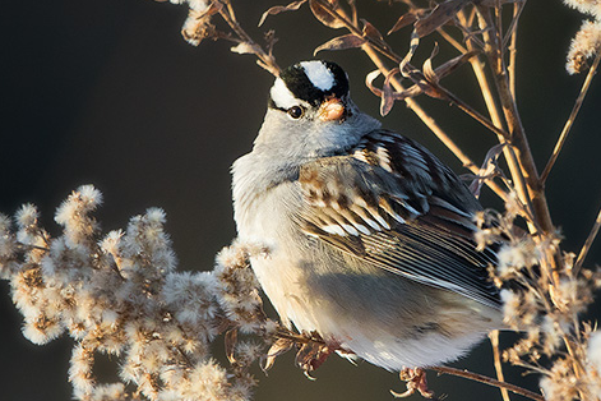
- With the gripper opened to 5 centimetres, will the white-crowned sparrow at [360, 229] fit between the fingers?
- No.
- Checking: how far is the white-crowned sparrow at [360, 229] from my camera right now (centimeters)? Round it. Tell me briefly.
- 56 centimetres.
